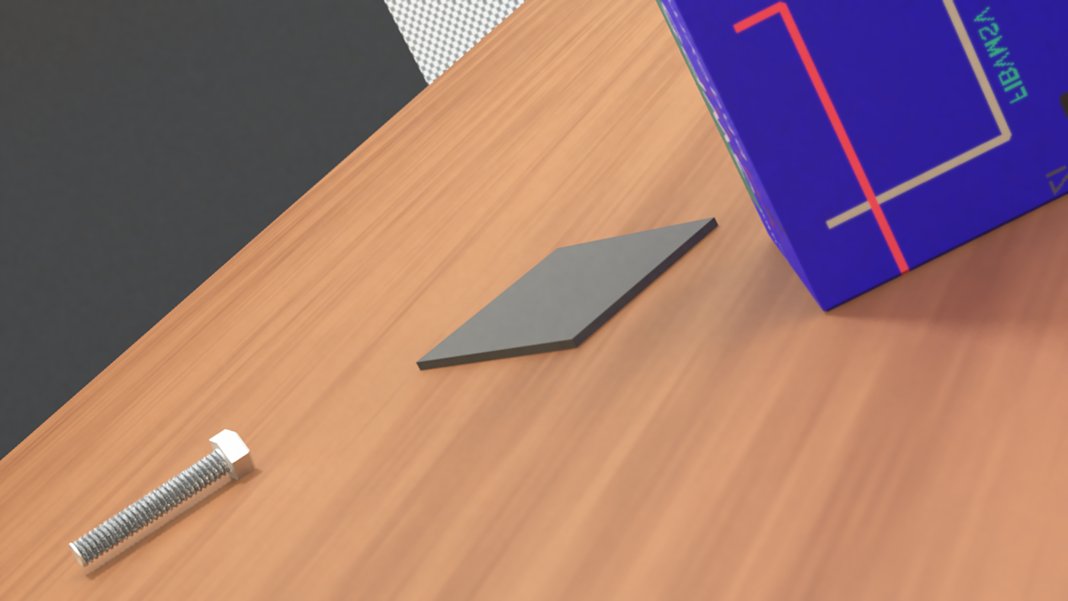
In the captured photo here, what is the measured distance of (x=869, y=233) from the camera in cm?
35.9

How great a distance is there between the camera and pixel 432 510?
1.202 feet

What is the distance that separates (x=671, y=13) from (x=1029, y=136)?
6.6cm

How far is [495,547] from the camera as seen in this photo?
0.336m

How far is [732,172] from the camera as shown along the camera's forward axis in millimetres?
475

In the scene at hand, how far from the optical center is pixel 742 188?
1.505 feet

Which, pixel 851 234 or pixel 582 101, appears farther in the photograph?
pixel 582 101

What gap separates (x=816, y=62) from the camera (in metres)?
0.350

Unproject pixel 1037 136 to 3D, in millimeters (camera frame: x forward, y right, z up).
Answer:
(356, 85, 28)

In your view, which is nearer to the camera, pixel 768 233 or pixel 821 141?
pixel 821 141

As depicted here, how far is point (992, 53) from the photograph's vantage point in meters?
0.352

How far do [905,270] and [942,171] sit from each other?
0.060 feet

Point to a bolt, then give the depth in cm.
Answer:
(167,496), 43.2 cm

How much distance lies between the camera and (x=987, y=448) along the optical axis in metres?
0.285

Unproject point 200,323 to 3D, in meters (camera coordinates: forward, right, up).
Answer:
(0.597, -0.095, -0.007)

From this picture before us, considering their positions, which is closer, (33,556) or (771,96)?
(771,96)

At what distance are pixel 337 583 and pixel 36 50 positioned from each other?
2.053ft

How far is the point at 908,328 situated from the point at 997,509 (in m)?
0.074
